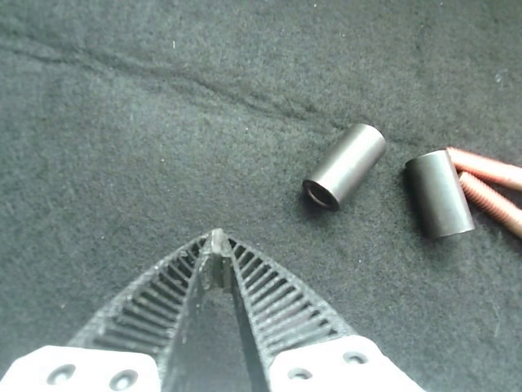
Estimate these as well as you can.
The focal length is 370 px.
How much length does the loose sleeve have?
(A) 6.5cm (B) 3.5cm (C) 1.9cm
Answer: (B)
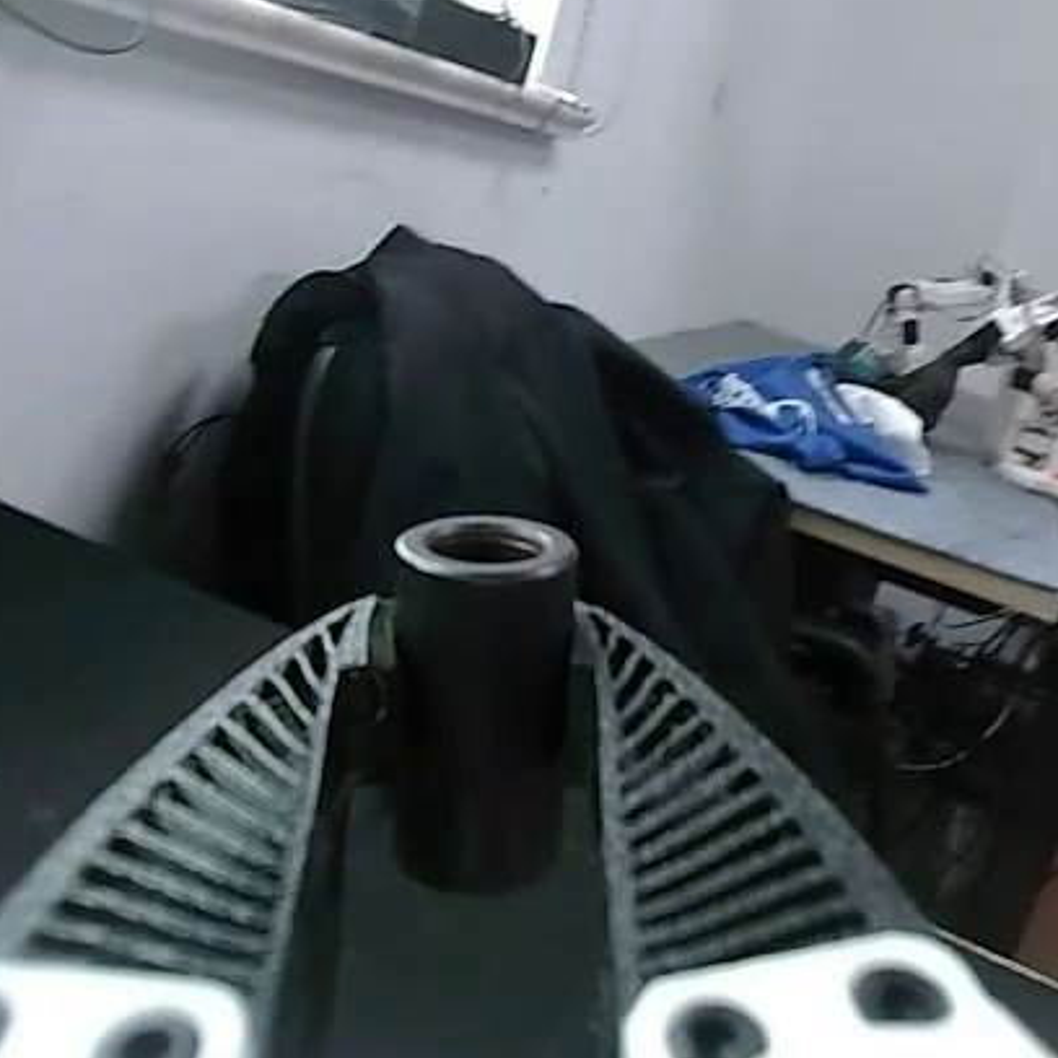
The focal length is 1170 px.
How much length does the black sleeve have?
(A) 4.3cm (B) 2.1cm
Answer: (A)
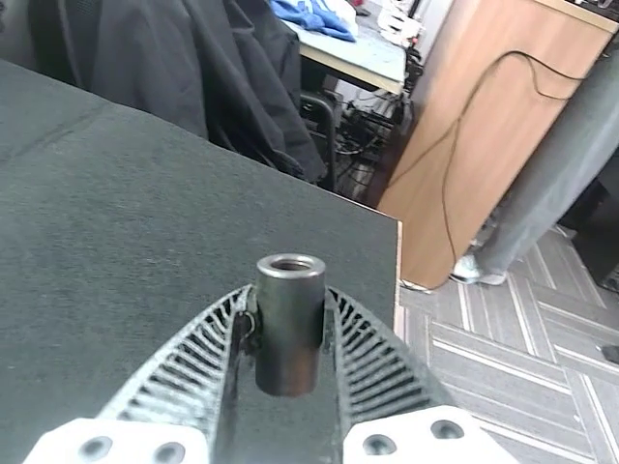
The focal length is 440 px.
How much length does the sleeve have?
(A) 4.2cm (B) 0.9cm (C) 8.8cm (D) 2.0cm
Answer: (A)
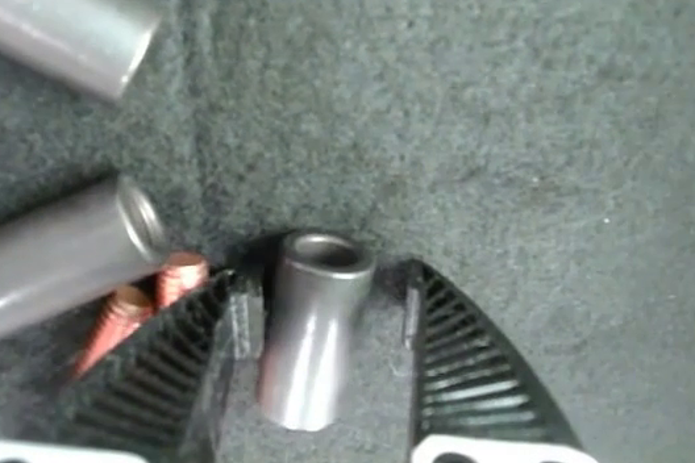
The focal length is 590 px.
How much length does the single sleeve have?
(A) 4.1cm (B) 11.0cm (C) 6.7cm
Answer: (A)
